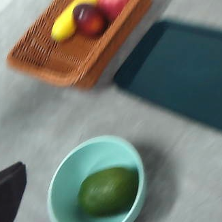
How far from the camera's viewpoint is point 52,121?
517 millimetres

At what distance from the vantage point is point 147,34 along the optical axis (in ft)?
1.727

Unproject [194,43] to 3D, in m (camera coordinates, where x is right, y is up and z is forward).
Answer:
(0.131, 0.106, 0.471)

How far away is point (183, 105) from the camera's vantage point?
0.420 m

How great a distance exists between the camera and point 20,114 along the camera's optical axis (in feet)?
1.835

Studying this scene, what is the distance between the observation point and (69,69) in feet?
1.824

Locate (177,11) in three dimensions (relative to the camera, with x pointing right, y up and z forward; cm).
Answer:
(11.8, 17.8, 53.1)

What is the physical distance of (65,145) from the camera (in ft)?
1.571

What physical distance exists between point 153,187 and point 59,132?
186mm

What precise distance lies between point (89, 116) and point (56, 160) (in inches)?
3.25

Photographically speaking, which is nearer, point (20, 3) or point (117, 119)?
point (117, 119)

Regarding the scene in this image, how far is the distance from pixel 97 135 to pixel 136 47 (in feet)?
0.552

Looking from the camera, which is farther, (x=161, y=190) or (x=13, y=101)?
(x=13, y=101)

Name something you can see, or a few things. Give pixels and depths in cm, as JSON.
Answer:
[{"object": "banana", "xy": [64, 26], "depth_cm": 56.9}, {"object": "bowl", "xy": [66, 188], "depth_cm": 39.2}, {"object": "avocado", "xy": [109, 190], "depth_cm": 35.4}, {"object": "basket", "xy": [63, 56], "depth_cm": 58.3}, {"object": "tray", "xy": [221, 88], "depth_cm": 40.9}]

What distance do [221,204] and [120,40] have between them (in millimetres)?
318

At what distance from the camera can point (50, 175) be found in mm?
461

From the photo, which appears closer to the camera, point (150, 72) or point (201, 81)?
point (201, 81)

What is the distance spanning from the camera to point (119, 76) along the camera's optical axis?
50.0 cm
